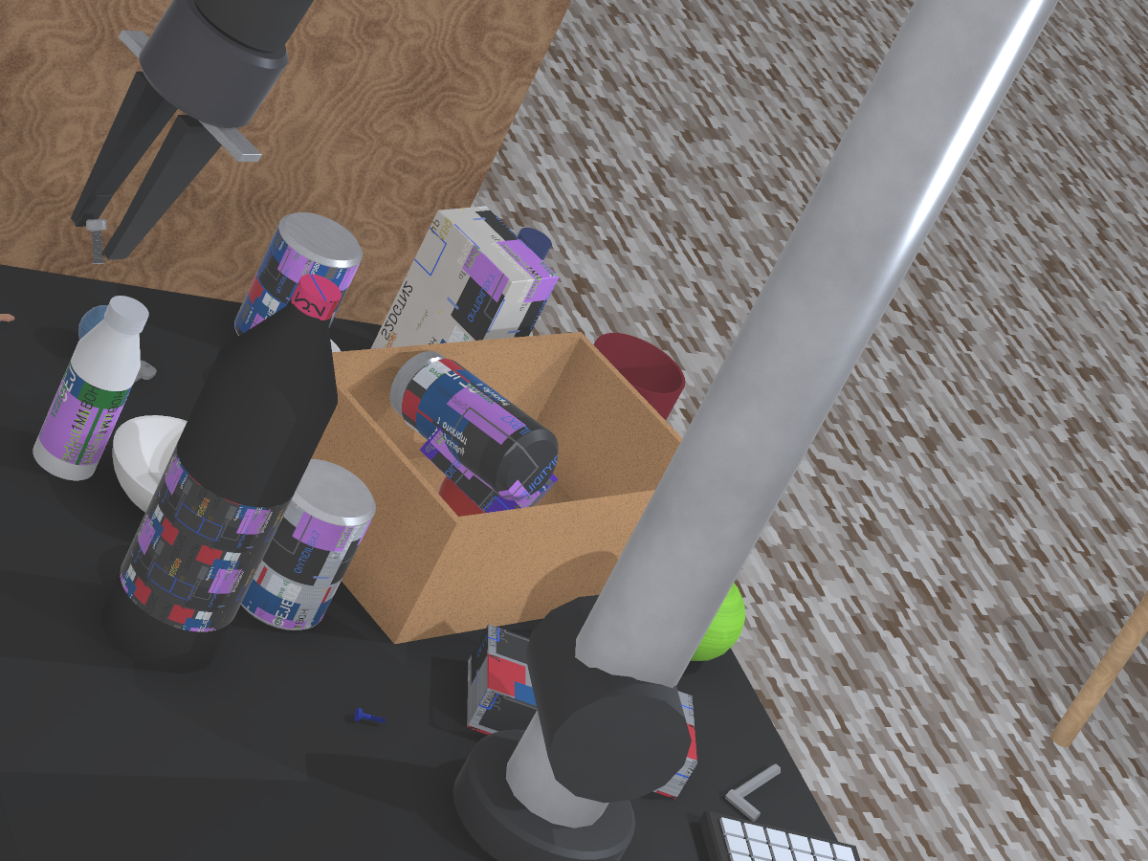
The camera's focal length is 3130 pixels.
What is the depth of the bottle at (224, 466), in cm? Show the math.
Real size ≈ 8.7 cm
Endpoints: (177, 443), (291, 498)
Size in pixels = sqrt((291 - 177)^2 + (498 - 443)^2) = 127 px
Distance = focal length * real size / size in pixels = 3130 * 8.7 / 127 = 214.4 cm
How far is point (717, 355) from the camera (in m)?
4.471
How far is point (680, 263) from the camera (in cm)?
465.4
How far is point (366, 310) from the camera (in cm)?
307.6
